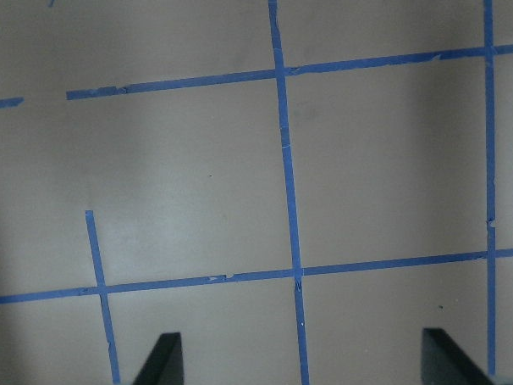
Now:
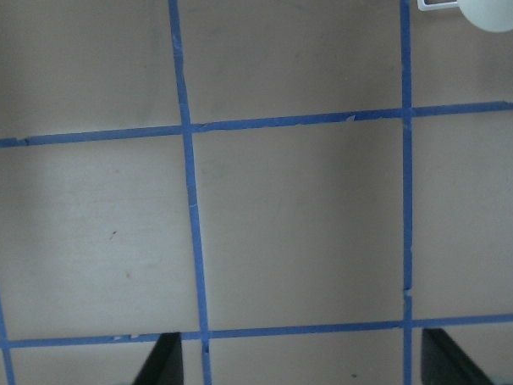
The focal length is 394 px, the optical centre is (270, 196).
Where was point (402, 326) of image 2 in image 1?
[486, 257]
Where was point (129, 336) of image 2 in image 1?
[225, 276]
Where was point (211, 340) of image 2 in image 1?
[303, 277]
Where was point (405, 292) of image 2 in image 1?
[488, 223]
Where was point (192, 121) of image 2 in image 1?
[285, 65]
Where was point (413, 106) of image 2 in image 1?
[495, 44]
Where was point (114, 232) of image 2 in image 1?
[211, 175]
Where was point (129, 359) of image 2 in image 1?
[223, 299]
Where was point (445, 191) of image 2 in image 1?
out of view
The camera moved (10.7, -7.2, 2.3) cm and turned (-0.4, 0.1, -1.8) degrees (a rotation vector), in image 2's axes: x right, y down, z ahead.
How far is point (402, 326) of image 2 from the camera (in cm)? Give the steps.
Same point in image 1: (486, 257)
Lens distortion: small
Without the rotation = (486, 257) rotated by (0.4, -0.1, 1.8) degrees = (483, 261)
Disparity in x = 483 - 402 = 81 px
Pixels from centre = 483 - 270 = 213 px
Depth = (focal length × move right - pixels from centre × move ahead) / disparity = (394 × 10.7 - 213 × 2.3) / 81 = (4215.8 - 489.9) / 81 = 3725.9 / 81 = 46.0 cm
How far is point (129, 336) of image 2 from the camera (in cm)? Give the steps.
Same point in image 1: (225, 276)
Lens distortion: small
Without the rotation = (225, 276) rotated by (0.4, -0.1, 1.8) degrees = (222, 272)
Disparity in x = 222 - 129 = 93 px
Pixels from centre = 222 - 270 = -48 px
Depth = (focal length × move right - pixels from centre × move ahead) / disparity = (394 × 10.7 - (-48) × 2.3) / 93 = (4215.8 - (-110.4)) / 93 = 4326.2 / 93 = 46.5 cm
